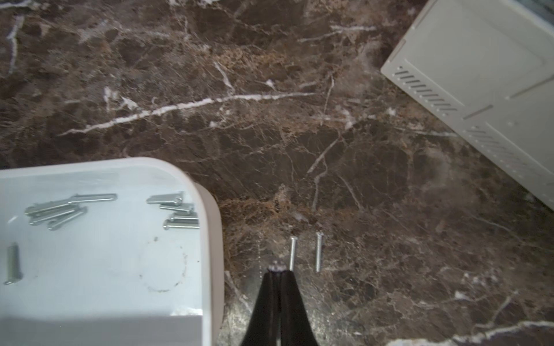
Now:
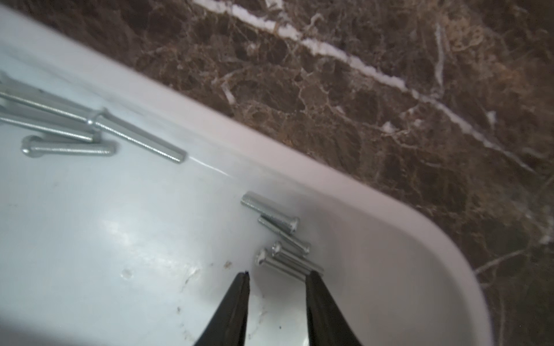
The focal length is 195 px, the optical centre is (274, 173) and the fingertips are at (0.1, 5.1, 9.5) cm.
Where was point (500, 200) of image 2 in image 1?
[302, 120]
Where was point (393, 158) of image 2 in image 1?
[223, 137]
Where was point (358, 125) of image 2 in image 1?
[196, 132]
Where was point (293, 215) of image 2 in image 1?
[177, 195]
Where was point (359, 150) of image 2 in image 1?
[202, 144]
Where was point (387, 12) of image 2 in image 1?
[186, 74]
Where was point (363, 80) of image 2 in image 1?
[189, 110]
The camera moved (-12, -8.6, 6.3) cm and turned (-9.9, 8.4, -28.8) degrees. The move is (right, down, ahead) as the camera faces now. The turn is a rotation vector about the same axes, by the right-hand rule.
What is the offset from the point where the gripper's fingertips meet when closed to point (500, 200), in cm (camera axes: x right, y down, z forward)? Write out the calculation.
Same point in image 1: (302, 120)
Lens distortion: small
Without the rotation = (302, 120) rotated by (9.9, -8.4, 28.8) degrees = (306, 99)
Disparity in x = 306 - 500 = -194 px
Pixels from centre = 306 - 274 = 32 px
Depth = (focal length * move right - pixels from centre * move ahead) / disparity = (195 * (-12) - 32 * 6.3) / (-194) = (-2340 - 201.6) / (-194) = -2541.6 / (-194) = 13.1 cm
Right of the camera ~ 15.3 cm
Down from the camera ~ 1.7 cm
Offset = (right, down, depth) - fingertips = (15.3, 1.7, 13.1) - (0.1, 5.1, 9.5) = (15.2, -3.4, 3.6) cm
Is that point where the fingertips would close? no
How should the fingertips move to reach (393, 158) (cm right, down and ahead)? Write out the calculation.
Same point in image 1: (223, 137)
Lens distortion: small
Without the rotation = (223, 137) rotated by (9.9, -8.4, 28.8) degrees = (224, 69)
Disparity in x = 224 - 393 = -169 px
Pixels from centre = 224 - 274 = -50 px
Depth = (focal length * move right - pixels from centre * move ahead) / disparity = (195 * (-12) - (-50) * 6.3) / (-169) = (-2340 - (-315)) / (-169) = -2025 / (-169) = 12.0 cm
Right of the camera = (x - centre x) * depth / focal length = (393 - 274) * 12.0 / 195 = 7.3 cm
Down from the camera = (y - centre y) * depth / focal length = (158 - 173) * 12.0 / 195 = -0.9 cm
Offset = (right, down, depth) - fingertips = (7.3, -0.9, 12.0) - (0.1, 5.1, 9.5) = (7.2, -6.0, 2.5) cm
Is that point where the fingertips would close? no
